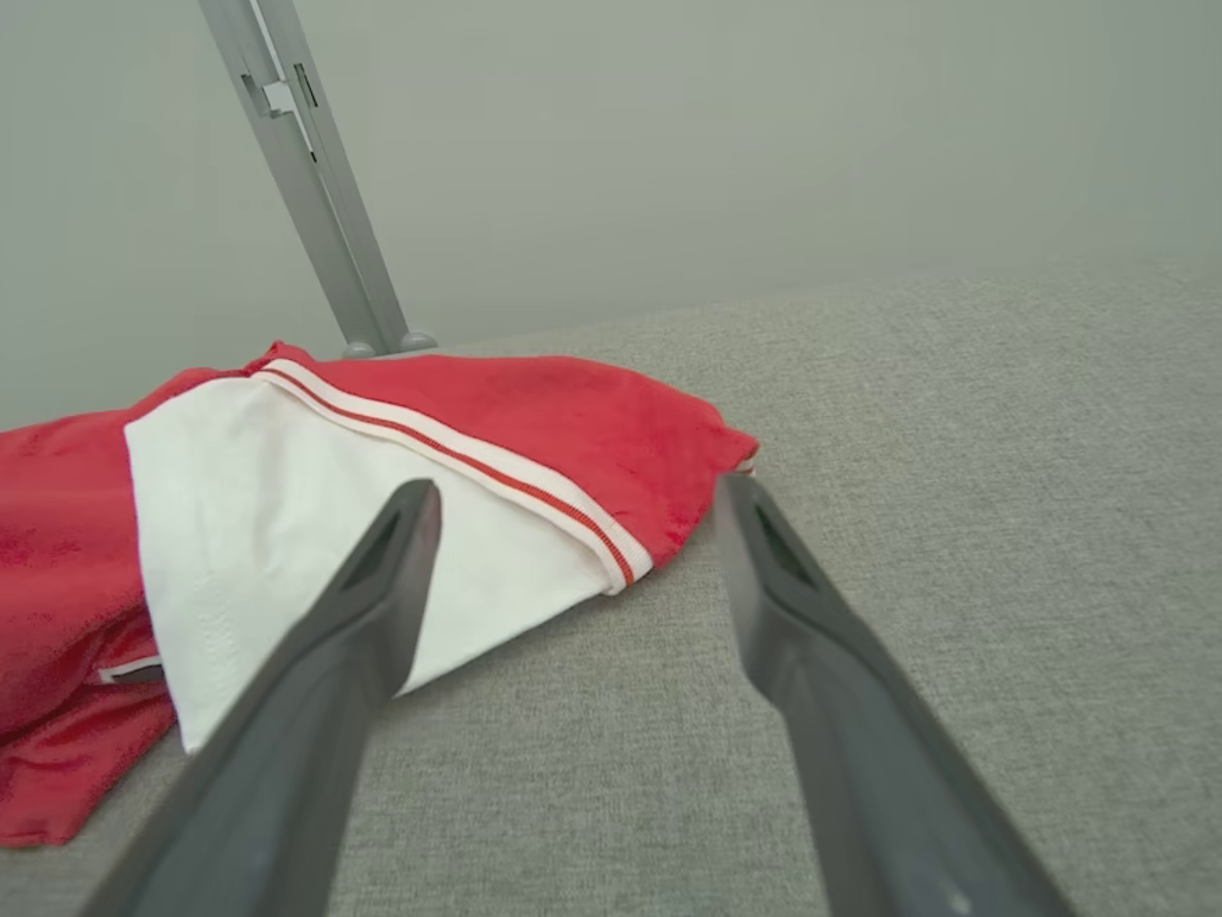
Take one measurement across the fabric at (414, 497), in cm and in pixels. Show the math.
Actual size ≈ 18.5 cm
Edges: (143, 572), (716, 414)
Apparent size = √((716 - 143)² + (572 - 414)²) = 594 px
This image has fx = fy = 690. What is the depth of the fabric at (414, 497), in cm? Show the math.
Depth = focal length · actual size / apparent size = 690 · 18.5 / 594 = 21.5 cm
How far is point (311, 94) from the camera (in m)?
0.597
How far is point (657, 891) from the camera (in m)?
0.155
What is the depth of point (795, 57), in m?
0.556
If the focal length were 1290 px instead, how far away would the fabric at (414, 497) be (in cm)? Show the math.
Depth = focal length · actual size / apparent size = 1290 · 18.5 / 594 = 40.2 cm
